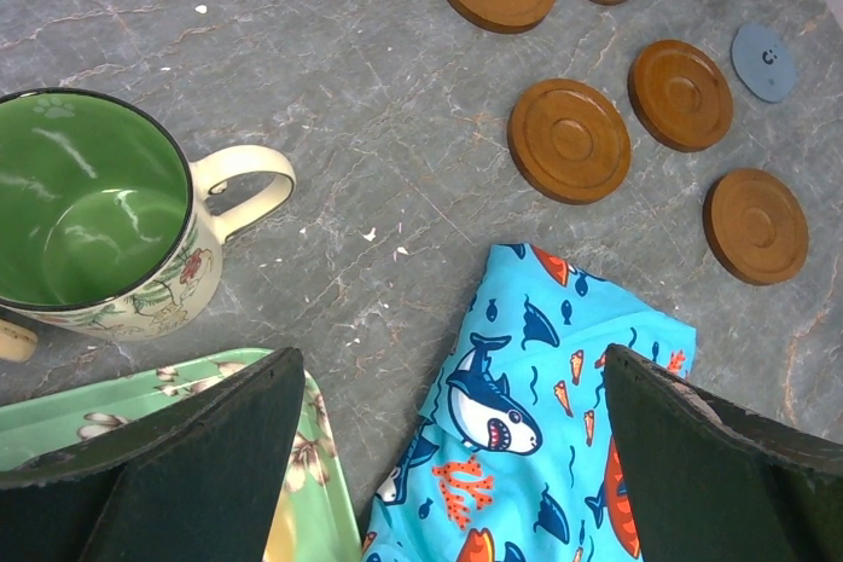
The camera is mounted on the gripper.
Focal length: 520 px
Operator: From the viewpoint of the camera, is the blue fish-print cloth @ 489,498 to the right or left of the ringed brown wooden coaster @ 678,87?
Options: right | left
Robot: left
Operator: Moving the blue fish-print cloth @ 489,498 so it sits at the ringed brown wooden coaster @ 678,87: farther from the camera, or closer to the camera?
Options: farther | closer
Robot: farther
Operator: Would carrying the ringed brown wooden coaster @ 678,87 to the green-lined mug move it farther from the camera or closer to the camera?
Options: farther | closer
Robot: closer
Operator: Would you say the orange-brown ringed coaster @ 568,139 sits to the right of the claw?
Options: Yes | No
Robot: Yes
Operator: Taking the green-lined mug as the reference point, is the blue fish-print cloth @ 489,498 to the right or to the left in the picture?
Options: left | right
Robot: right
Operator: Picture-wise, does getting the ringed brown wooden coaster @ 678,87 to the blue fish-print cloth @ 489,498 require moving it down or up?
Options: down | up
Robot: down
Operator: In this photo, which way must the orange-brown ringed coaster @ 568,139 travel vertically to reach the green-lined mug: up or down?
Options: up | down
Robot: down
